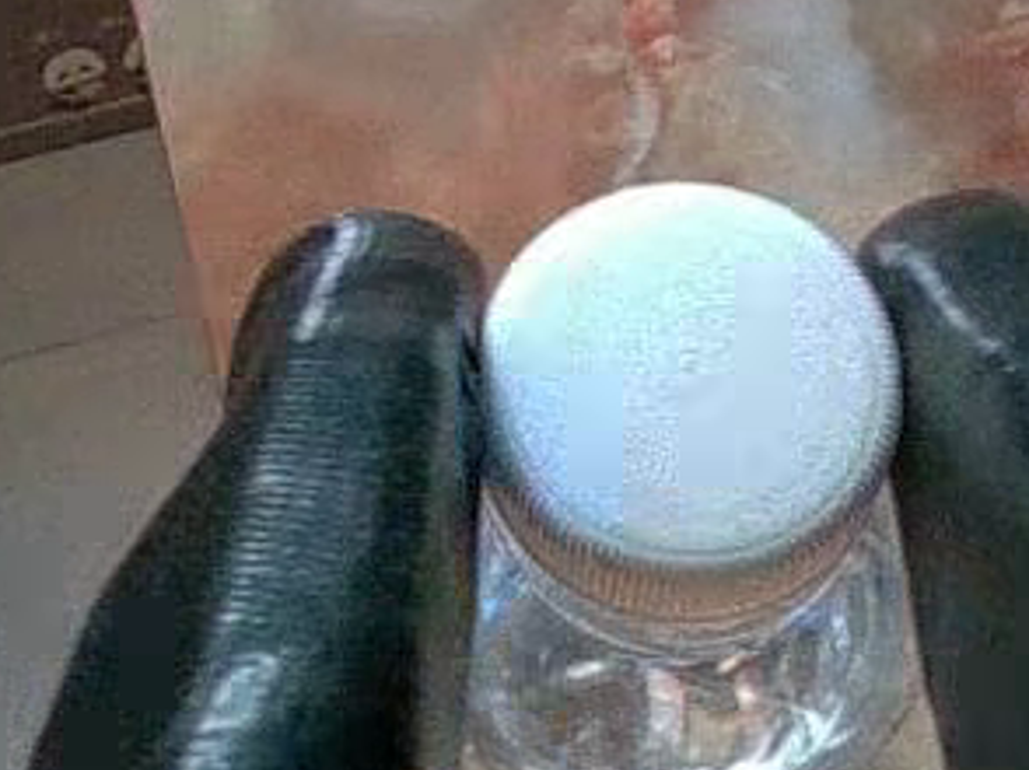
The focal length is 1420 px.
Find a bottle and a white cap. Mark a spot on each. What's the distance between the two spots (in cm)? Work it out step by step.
Bottle: pixel (694, 610), depth ≈ 9.3 cm
White cap: pixel (687, 348), depth ≈ 9.3 cm
Gap in the image plane ≈ 1.7 cm
Depth gap = 9.3 − 9.3 = 0.0 cm
Distance = √(gap in the image plane² + depth gap²) = √(1.7² + 0.0²) = 1.7 cm
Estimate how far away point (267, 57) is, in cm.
26.0
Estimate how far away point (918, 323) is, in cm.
9.2
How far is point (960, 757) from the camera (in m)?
0.08
